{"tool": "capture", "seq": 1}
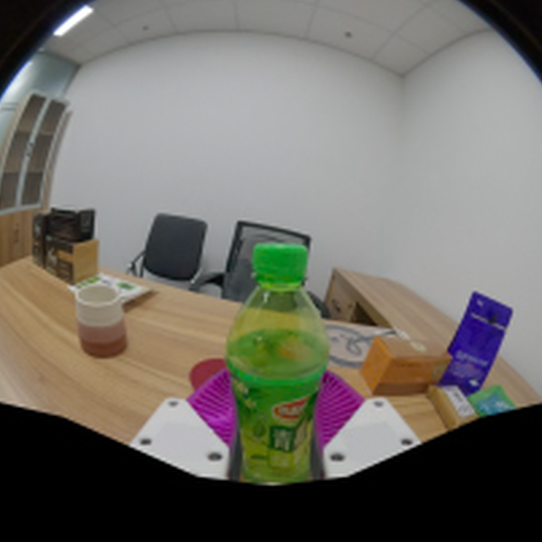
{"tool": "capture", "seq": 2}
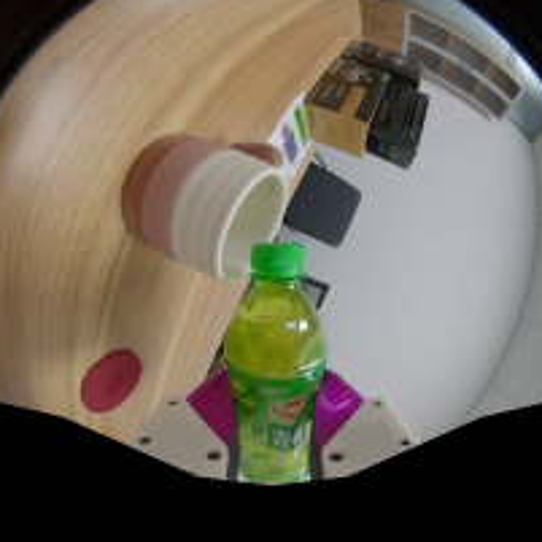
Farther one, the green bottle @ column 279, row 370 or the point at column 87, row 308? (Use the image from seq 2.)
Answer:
the point at column 87, row 308
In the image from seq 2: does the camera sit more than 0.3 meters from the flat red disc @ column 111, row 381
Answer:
no
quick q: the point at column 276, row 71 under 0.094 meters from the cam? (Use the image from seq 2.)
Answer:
no
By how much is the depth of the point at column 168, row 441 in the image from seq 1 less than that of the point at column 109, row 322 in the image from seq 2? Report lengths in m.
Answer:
0.09 meters
